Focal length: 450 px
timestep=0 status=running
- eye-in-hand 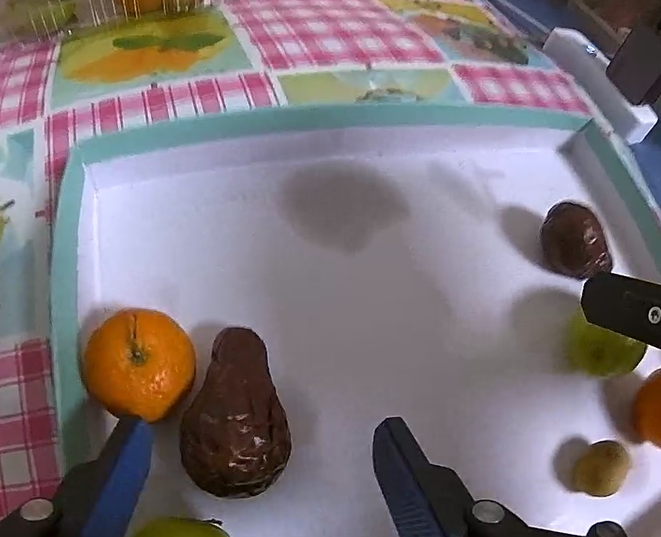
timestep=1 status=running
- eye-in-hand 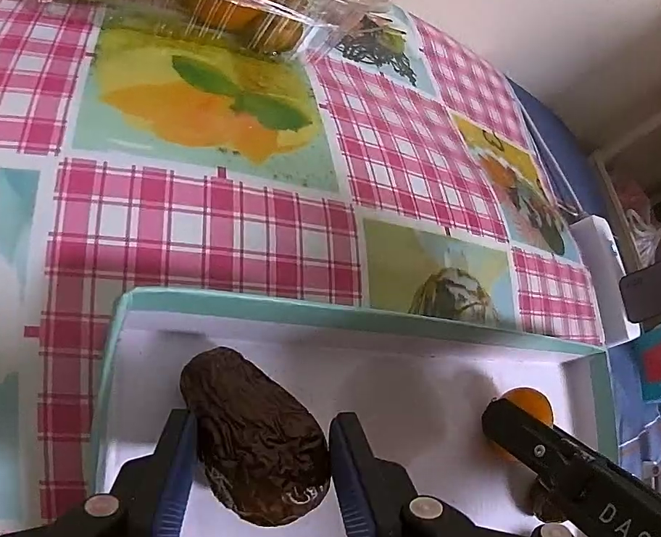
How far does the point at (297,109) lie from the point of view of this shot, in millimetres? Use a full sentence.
The range from the camera to the point at (297,109) is 208 millimeters.

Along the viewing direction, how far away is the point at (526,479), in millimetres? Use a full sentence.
The distance from the camera to the point at (526,479) is 207 millimeters.

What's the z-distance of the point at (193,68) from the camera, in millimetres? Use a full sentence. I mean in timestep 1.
The camera's distance to the point at (193,68) comes out to 184 millimeters.

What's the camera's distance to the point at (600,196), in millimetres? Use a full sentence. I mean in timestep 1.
The distance from the camera to the point at (600,196) is 501 millimeters.

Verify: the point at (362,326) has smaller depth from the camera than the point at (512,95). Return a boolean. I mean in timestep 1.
True

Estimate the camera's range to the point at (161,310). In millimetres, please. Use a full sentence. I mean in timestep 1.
The distance between the lens and the point at (161,310) is 116 millimeters.

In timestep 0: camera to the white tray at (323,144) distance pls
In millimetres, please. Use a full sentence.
Seen from the camera, the white tray at (323,144) lies at a depth of 202 millimeters.

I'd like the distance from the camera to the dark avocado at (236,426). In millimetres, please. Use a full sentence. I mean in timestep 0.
The range from the camera to the dark avocado at (236,426) is 114 millimeters.

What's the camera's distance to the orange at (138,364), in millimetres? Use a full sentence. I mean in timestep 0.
The picture puts the orange at (138,364) at a depth of 117 millimeters.

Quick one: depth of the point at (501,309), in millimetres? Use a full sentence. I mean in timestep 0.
The distance from the camera to the point at (501,309) is 186 millimeters.

